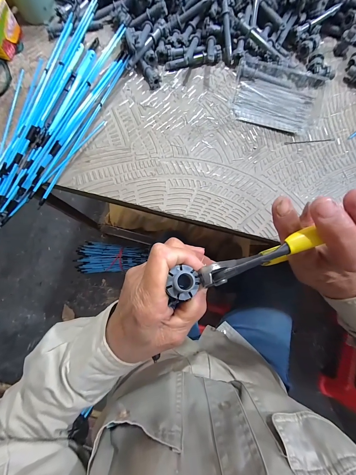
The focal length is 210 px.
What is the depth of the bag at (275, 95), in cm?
35.6
